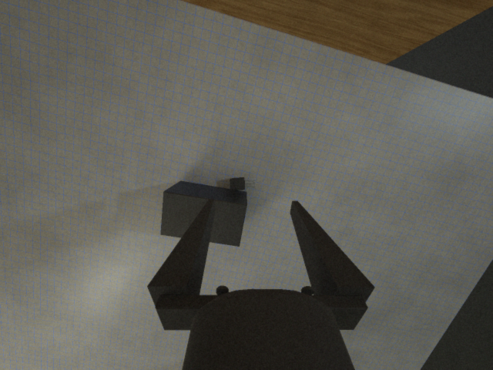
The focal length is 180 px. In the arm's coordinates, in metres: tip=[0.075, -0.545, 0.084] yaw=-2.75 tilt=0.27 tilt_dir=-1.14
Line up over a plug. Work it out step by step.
Plug: pixel (242, 183)
Going straight down, the gripper lands at: (250, 182)
Offset right in the image ≈ -0.012 m
Offset up in the image ≈ -0.002 m
Image right, in the arm's axes = (cos(yaw), sin(yaw)) = (cos(-2.75), sin(-2.75)) = (-0.924, -0.382)
Image up, in the arm's axes = (-sin(yaw), cos(yaw)) = (0.382, -0.924)
Move = offset right · image right + offset up · image up = -0.012 · (-0.924, -0.382) + (-0.002) · (0.382, -0.924) = (0.010, 0.006) m
Target = tip + move = (0.075, -0.545) + (0.010, 0.006) = (0.085, -0.539) m
Distance to move = √(0.010² + 0.006²) = 0.012 m
Already lined up (within 0.02 m)? 0.012 < 0.02, so yes
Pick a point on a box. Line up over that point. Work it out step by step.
Box: pixel (192, 200)
Going straight down, the gripper lands at: (250, 182)
Offset right in the image ≈ -0.067 m
Offset up in the image ≈ -0.012 m
Image right, in the arm's axes = (cos(yaw), sin(yaw)) = (cos(-2.75), sin(-2.75)) = (-0.924, -0.382)
Image up, in the arm's axes = (-sin(yaw), cos(yaw)) = (0.382, -0.924)
Move = offset right · image right + offset up · image up = -0.067 · (-0.924, -0.382) + (-0.012) · (0.382, -0.924) = (0.057, 0.037) m
Target = tip + move = (0.075, -0.545) + (0.057, 0.037) = (0.132, -0.508) m
Distance to move = √(0.057² + 0.037²) = 0.068 m
Already lined up (within 0.02 m)? 0.068 ≥ 0.02, so no
